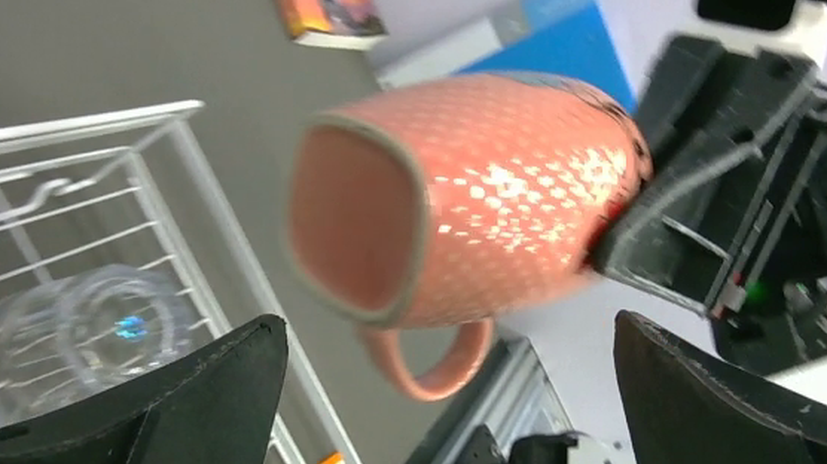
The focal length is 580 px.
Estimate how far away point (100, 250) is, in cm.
41.4
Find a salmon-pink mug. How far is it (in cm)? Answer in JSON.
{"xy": [454, 198], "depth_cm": 13.2}
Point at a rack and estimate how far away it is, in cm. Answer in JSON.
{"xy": [64, 198], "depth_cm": 40.4}
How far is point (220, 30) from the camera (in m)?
0.584
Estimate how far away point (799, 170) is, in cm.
22.2
